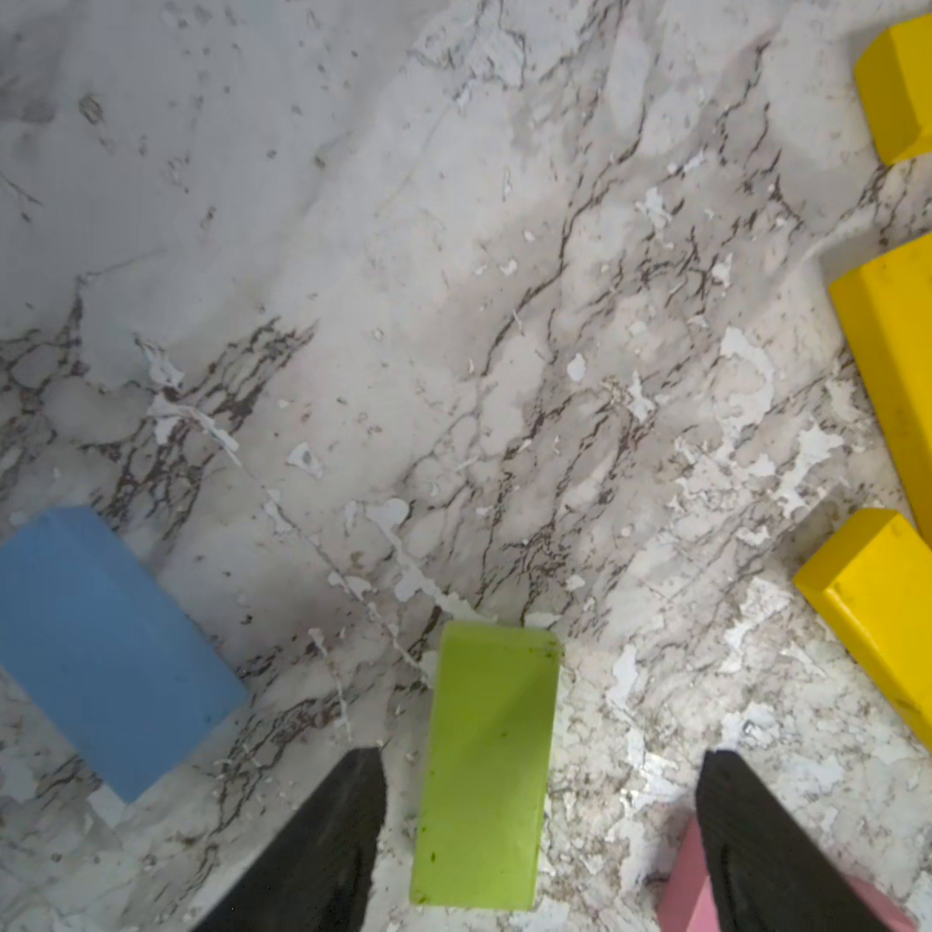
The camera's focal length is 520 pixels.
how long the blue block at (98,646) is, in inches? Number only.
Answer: 2.4
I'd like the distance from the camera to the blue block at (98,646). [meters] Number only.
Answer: 0.119
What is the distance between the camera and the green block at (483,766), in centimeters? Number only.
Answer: 12.6
